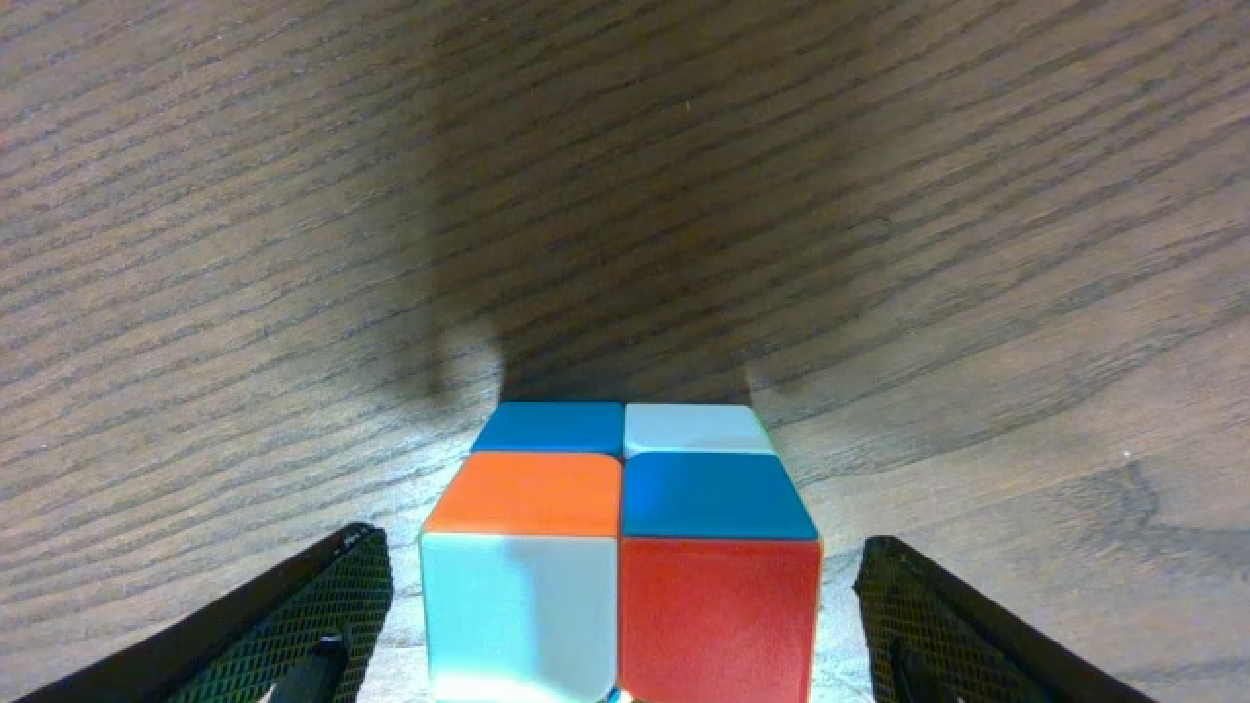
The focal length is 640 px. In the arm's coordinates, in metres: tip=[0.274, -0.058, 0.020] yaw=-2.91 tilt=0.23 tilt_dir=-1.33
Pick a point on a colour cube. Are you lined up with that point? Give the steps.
Colour cube: pixel (622, 577)
Spot straight below the gripper: (618, 581)
Offset right in the image ≈ 0.001 m
Offset up in the image ≈ 0.011 m
Image right, in the arm's axes = (cos(yaw), sin(yaw)) = (cos(-2.91), sin(-2.91)) = (-0.973, -0.230)
Image up, in the arm's axes = (-sin(yaw), cos(yaw)) = (0.230, -0.973)
Move = offset right × image right + offset up × image up = 0.001 × (-0.973, -0.230) + 0.011 × (0.230, -0.973) = (0.002, -0.011) m
New position = tip + move = (0.274, -0.058) + (0.002, -0.011) = (0.276, -0.069) m
Length of the move = √(0.002² + (-0.011)²) = 0.011 m
Lined up (within 0.02 m)? 0.011 < 0.02, so yes
